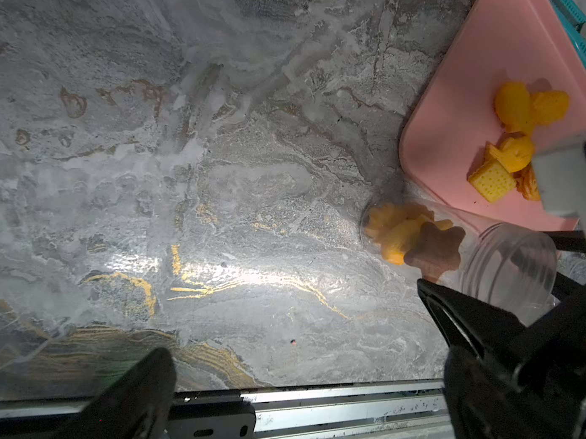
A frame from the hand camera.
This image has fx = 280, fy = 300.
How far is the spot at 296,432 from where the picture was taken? approx. 296 mm
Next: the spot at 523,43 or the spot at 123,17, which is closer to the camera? the spot at 123,17
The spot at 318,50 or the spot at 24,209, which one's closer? the spot at 24,209
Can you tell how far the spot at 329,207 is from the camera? approx. 251 mm
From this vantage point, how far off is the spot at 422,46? approx. 243 mm
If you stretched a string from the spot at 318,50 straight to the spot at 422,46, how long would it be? approx. 104 mm
